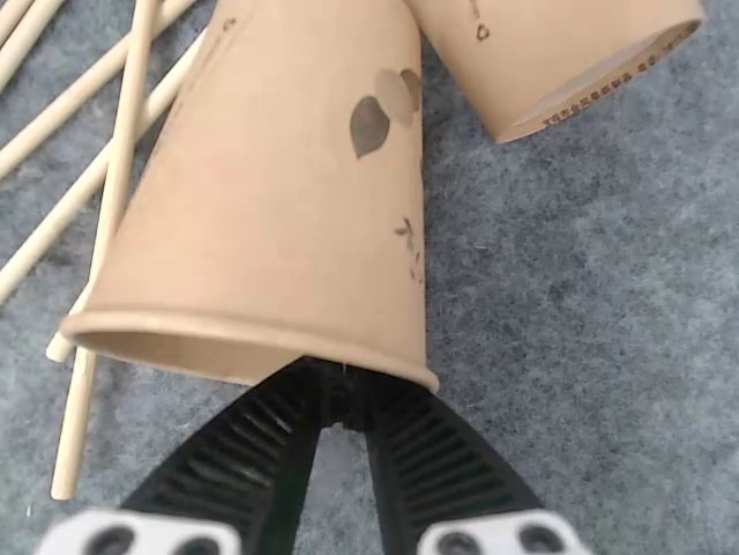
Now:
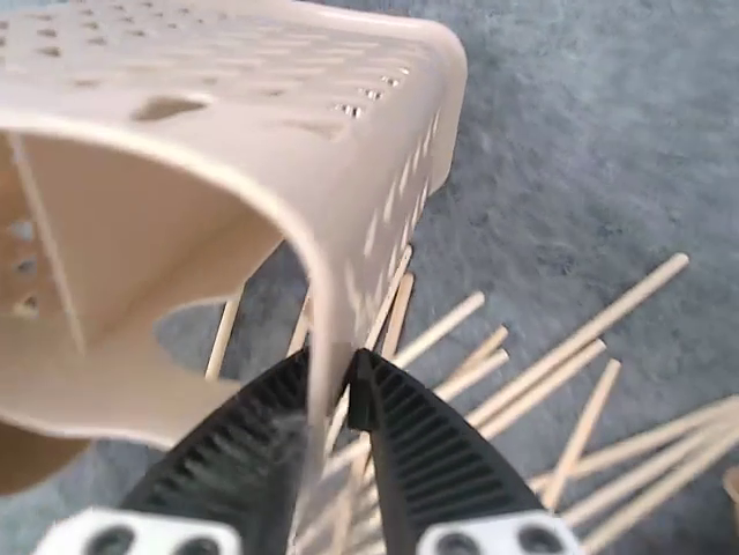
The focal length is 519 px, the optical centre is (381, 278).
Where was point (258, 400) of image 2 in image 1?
on the gripper
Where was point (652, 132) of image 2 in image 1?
out of view
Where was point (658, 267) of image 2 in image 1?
out of view
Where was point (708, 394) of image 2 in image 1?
out of view
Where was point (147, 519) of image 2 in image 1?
on the gripper
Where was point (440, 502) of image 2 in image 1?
on the gripper
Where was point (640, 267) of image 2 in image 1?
out of view
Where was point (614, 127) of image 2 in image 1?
out of view
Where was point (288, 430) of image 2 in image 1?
on the gripper
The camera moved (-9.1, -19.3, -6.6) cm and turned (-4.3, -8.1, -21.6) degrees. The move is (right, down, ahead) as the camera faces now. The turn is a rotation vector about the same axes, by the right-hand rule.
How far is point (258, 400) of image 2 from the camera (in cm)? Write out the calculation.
In image 1: it moves with the camera, so can't triangulate
Depth by eye ≈ 10.5 cm
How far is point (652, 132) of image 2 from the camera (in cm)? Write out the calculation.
In image 1: out of view, so can't triangulate
Depth by eye ≈ 24.4 cm
